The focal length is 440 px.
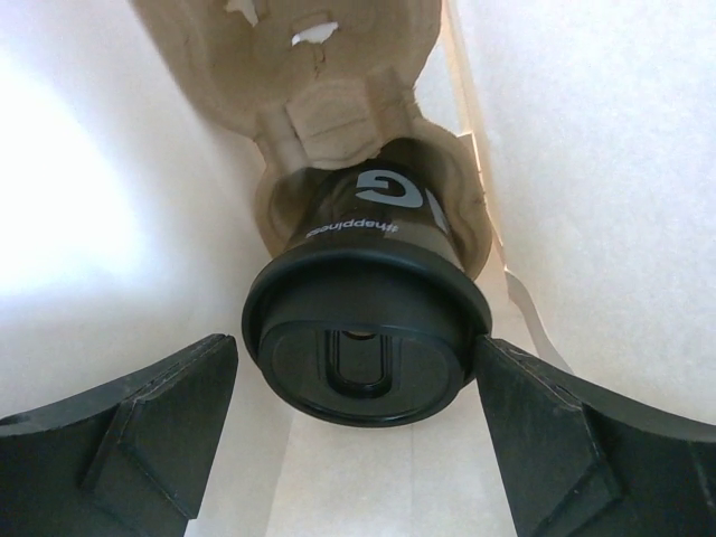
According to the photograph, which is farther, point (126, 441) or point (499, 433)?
point (499, 433)

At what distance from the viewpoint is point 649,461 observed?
0.060 metres

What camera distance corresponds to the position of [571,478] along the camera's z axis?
0.268 feet

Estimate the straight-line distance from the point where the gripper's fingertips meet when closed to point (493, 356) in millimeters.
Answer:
49

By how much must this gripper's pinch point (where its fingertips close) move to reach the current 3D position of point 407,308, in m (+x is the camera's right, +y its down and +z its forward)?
(0.017, -0.007, -0.028)

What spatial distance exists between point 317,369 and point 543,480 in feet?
0.230

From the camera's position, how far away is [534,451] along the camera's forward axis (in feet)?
0.323

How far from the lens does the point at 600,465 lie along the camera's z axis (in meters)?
0.072

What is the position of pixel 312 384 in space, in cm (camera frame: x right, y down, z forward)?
(-1.4, 3.8, 14.2)

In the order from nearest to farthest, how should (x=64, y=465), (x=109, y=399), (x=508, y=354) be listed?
(x=64, y=465) → (x=109, y=399) → (x=508, y=354)

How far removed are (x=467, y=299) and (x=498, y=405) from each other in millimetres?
31

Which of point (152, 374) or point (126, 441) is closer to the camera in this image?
point (126, 441)

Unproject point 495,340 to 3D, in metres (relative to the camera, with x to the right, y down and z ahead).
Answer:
(0.042, 0.022, 0.132)

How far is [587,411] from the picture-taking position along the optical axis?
79mm

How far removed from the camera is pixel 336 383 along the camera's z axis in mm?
142

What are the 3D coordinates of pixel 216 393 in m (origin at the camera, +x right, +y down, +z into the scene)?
(-0.041, 0.037, 0.128)

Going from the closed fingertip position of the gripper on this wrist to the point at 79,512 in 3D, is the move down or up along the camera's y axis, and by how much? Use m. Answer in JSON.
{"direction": "down", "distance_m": 0.019}

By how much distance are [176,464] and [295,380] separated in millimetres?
48

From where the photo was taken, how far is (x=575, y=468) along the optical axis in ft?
0.263

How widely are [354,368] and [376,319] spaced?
3.1 centimetres

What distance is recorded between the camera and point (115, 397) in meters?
0.086

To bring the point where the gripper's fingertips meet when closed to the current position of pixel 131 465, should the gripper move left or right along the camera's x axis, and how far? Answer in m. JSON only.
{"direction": "left", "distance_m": 0.039}

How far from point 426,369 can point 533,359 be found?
0.033 m

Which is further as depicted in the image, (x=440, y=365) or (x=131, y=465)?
(x=440, y=365)

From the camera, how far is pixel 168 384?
0.097 meters

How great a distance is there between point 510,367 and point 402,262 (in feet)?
0.131

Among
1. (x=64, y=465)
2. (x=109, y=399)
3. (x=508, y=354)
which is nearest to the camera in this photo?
(x=64, y=465)
